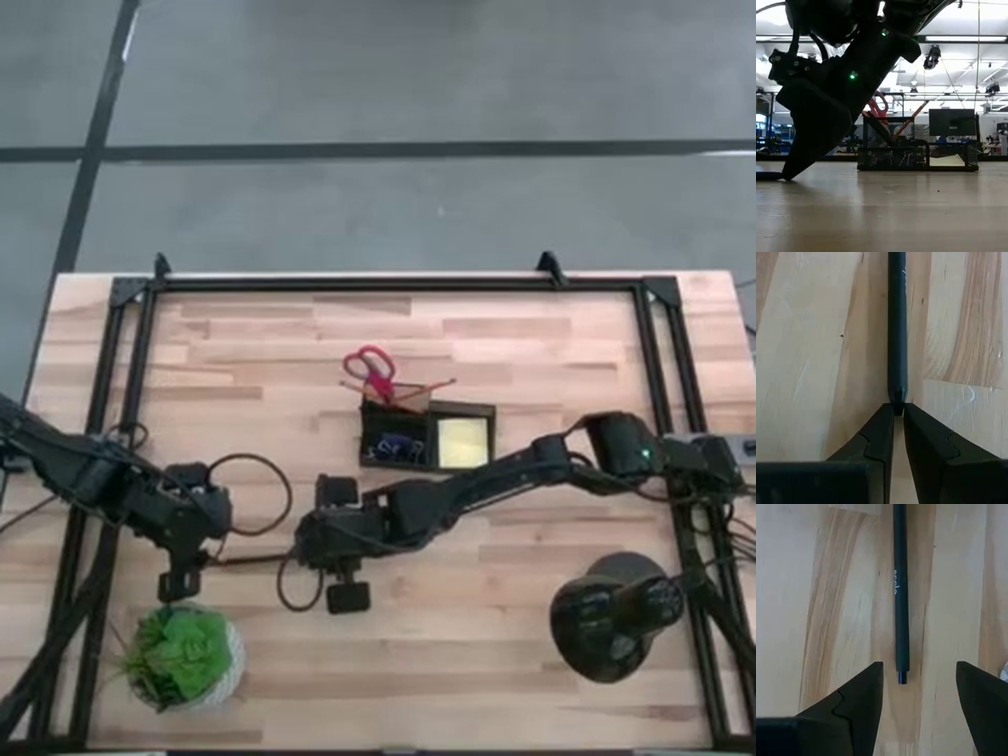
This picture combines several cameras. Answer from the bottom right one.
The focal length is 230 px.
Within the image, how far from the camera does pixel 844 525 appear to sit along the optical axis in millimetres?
167

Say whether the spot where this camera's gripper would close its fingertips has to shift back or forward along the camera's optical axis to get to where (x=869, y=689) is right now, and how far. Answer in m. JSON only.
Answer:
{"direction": "back", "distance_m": 0.032}

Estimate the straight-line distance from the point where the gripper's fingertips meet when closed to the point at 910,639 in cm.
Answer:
6.3

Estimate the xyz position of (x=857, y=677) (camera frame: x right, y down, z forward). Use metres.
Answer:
(-0.009, 0.018, 0.087)

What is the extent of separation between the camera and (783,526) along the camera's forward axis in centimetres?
16.3

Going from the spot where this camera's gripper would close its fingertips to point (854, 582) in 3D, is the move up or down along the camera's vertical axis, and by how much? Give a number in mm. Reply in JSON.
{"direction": "up", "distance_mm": 54}

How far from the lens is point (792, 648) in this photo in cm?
16.0

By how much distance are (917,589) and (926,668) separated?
6.1cm

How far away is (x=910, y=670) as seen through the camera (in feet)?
0.55

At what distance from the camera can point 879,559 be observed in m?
0.17

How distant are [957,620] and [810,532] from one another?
0.414ft

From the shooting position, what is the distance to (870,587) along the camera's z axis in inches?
6.60

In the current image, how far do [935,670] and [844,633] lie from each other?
0.07 m

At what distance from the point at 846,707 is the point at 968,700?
5.1 cm

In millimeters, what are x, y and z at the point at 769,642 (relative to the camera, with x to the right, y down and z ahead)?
(-75, 9, 159)

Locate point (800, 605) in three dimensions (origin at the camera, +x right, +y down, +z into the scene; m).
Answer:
(-0.056, -0.017, 0.162)

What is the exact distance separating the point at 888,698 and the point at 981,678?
9.6 centimetres

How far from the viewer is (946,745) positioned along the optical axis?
169 mm

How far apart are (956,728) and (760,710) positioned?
0.463 feet

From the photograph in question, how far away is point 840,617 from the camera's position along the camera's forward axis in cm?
16.4

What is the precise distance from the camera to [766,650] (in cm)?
15.8

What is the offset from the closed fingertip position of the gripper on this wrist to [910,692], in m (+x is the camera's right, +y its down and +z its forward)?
(0.003, 0.027, 0.060)
